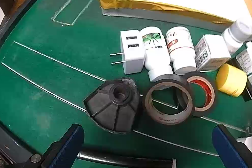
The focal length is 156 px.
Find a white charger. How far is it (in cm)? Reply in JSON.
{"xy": [131, 53], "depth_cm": 16.1}
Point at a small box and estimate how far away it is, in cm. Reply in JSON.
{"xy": [211, 52], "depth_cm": 17.4}
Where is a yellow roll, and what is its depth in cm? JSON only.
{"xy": [230, 80], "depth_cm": 17.4}
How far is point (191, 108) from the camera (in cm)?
16.2
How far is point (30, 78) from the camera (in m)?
0.187
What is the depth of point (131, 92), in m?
0.163
